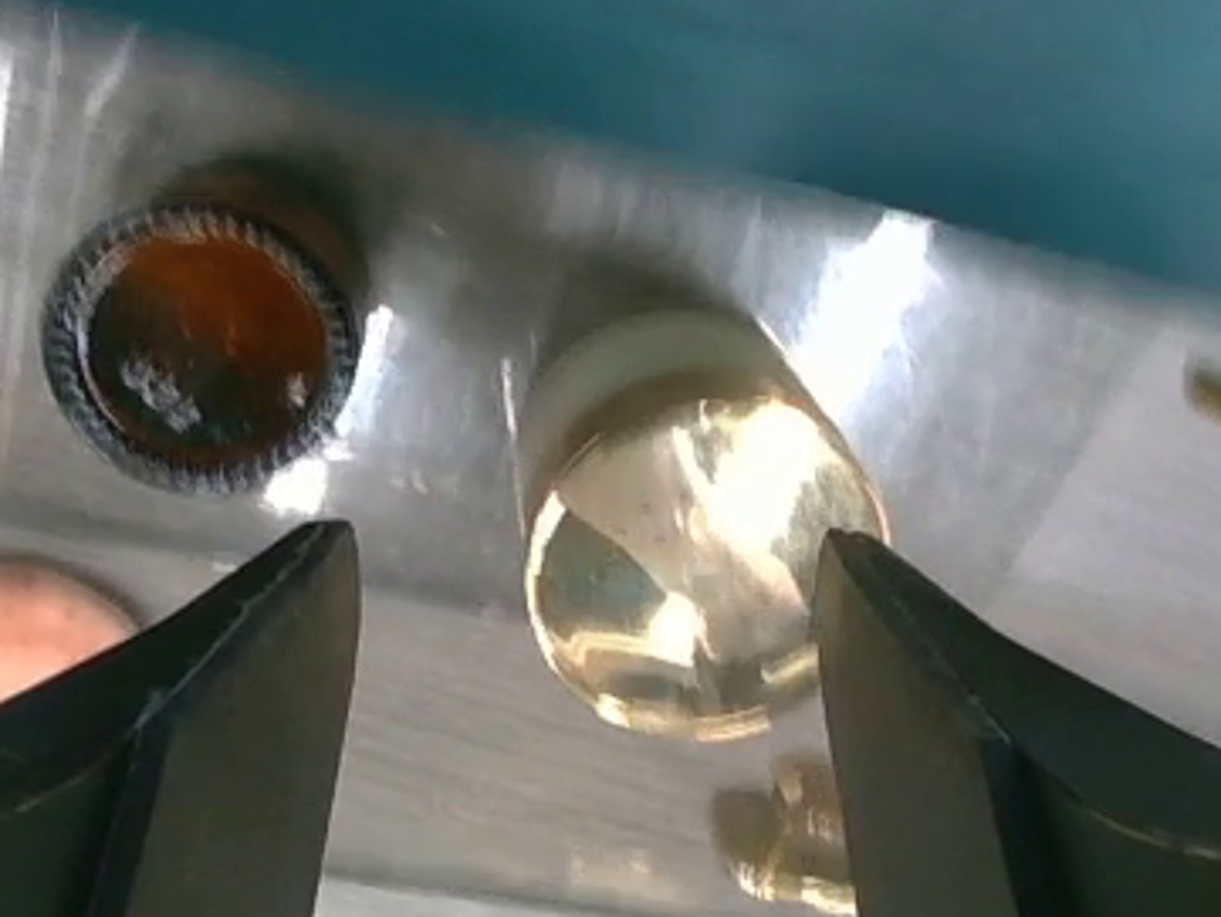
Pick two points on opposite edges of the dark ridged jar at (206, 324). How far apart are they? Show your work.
Real size: about 4.1 cm
Opposite edges: (141, 207), (283, 462)
Size in pixels = sqrt((283 - 141)^2 + (462 - 207)^2) = 292 px
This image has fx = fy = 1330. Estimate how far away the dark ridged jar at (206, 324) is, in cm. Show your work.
Depth = focal length * real size / size in pixels = 1330 * 4.1 / 292 = 18.7 cm
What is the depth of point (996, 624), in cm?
26.7
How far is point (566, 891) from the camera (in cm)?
27.7
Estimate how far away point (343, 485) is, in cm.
24.3
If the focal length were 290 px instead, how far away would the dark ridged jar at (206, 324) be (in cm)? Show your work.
Depth = focal length * real size / size in pixels = 290 * 4.1 / 292 = 4.1 cm
